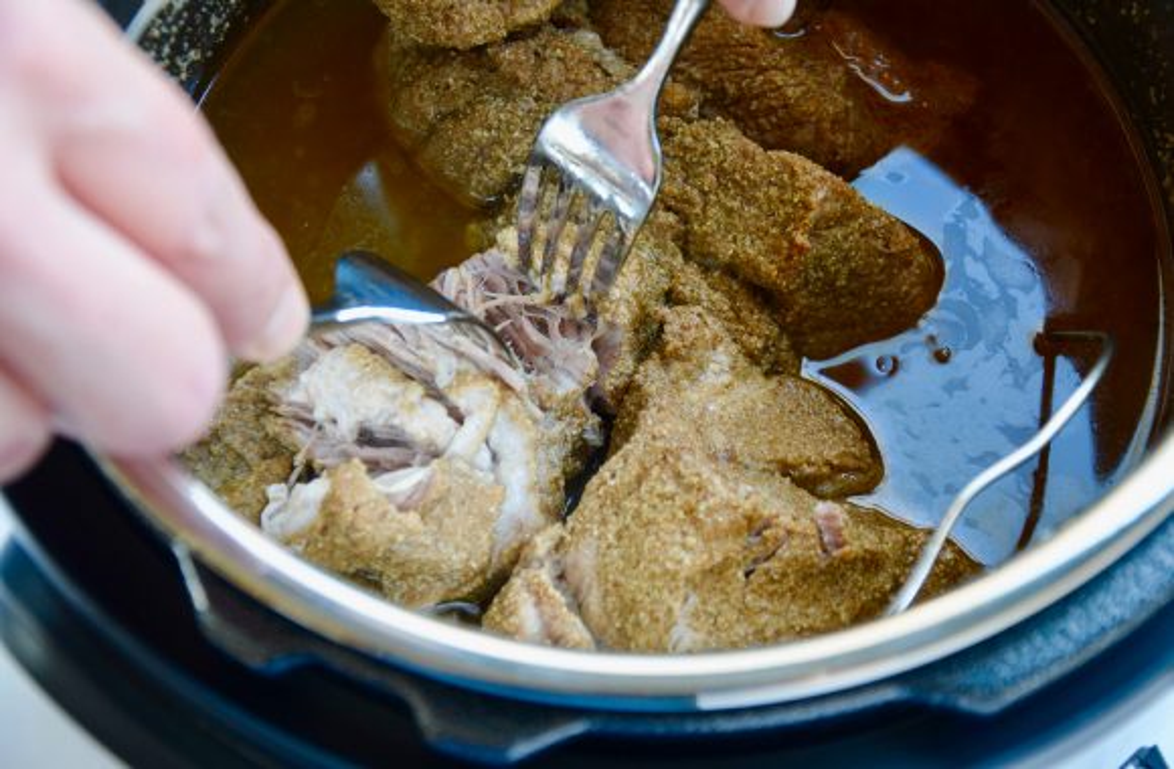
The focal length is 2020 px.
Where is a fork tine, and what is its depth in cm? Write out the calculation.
Location: (529, 211)
Endpoints: (523, 270), (535, 156)
Span in the image = sqrt((535 - 523)^2 + (270 - 156)^2) = 115 px
True span ≈ 2.4 cm
Depth = focal length * true span / span in the image = 2020 * 2.4 / 115 = 42.2 cm
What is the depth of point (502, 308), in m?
0.43
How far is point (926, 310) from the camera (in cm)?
46.1
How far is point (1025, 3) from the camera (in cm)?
49.3
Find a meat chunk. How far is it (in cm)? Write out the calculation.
Location: (713, 555)
Endpoints: (511, 583), (972, 563)
Span in the image = sqrt((972 - 511)^2 + (583 - 563)^2) = 461 px
True span ≈ 9.2 cm
Depth = focal length * true span / span in the image = 2020 * 9.2 / 461 = 40.3 cm
